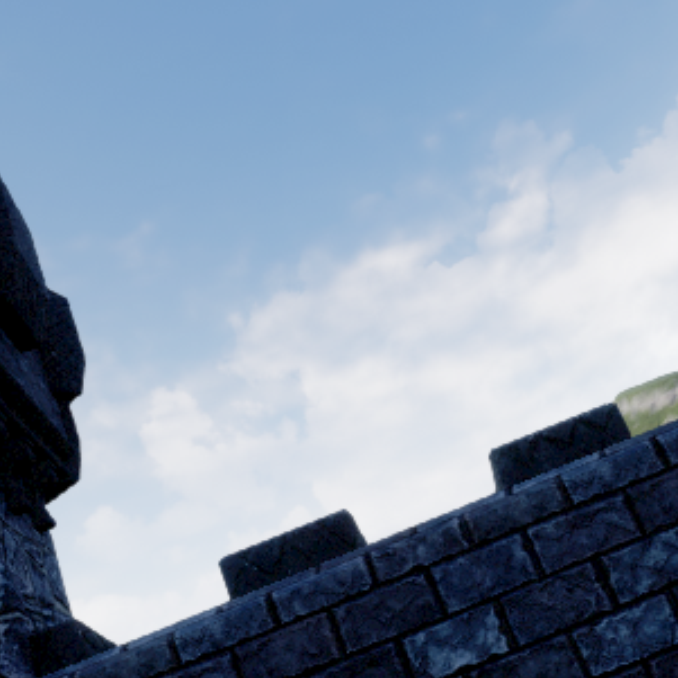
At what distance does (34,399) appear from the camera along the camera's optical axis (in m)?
9.84

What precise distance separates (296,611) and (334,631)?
156 millimetres

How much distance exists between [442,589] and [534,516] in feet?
1.38

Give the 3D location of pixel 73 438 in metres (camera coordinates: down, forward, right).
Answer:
(1.58, 11.32, -3.96)

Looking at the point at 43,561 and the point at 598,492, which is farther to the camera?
the point at 43,561

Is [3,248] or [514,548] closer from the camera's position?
[514,548]

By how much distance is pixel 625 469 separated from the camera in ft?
8.12

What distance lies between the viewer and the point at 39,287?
9905mm

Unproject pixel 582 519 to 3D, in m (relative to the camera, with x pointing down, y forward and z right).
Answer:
(0.65, 2.44, 0.88)

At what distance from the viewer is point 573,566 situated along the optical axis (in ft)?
7.84

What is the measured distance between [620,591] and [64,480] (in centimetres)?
987

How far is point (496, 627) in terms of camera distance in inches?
93.1

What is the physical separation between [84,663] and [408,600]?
121 centimetres

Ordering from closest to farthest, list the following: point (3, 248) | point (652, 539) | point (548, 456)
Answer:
point (652, 539)
point (548, 456)
point (3, 248)

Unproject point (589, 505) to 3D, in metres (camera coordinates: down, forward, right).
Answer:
(0.60, 2.46, 0.90)

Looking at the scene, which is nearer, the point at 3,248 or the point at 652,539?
the point at 652,539

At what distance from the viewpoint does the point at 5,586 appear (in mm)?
7071

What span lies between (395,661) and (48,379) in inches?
392

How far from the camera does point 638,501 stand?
243 centimetres

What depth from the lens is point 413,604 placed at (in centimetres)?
244

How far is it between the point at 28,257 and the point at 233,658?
26.9ft

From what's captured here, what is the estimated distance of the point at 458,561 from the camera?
247 centimetres

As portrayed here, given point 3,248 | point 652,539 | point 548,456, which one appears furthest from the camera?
point 3,248
